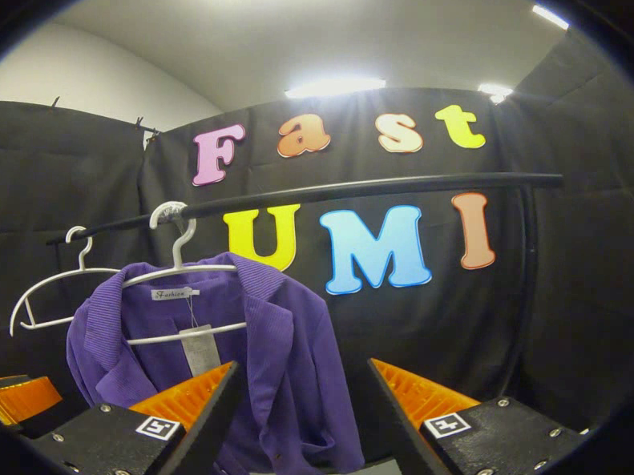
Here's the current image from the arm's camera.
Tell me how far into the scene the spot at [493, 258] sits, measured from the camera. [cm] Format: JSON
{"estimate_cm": 81.9}

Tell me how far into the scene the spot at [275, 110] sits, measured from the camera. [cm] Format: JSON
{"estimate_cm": 107.5}

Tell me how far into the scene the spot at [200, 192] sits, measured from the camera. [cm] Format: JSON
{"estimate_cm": 108.3}

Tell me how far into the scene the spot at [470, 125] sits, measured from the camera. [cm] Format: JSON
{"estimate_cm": 88.1}

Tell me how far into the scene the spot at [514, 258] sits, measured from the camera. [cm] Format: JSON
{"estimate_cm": 80.1}

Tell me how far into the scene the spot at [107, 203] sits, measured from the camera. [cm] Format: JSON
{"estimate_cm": 90.7}

